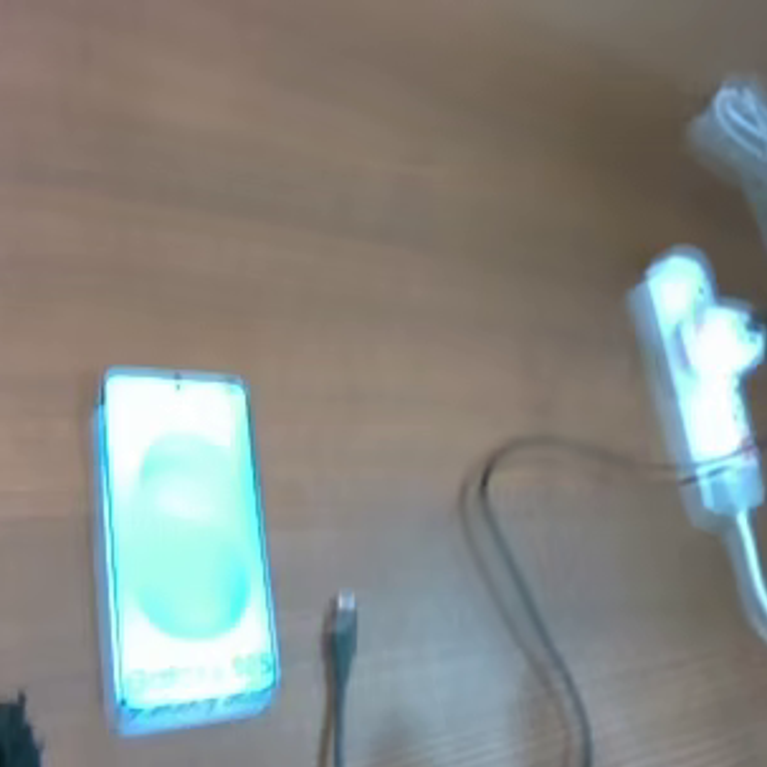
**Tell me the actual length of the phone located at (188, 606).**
Roughly 16.0 centimeters at its longest.

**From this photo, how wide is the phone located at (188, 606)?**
Best guess: 7.3 centimeters.

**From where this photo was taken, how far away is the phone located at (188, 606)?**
The camera is 35.8 centimeters from the phone located at (188, 606).

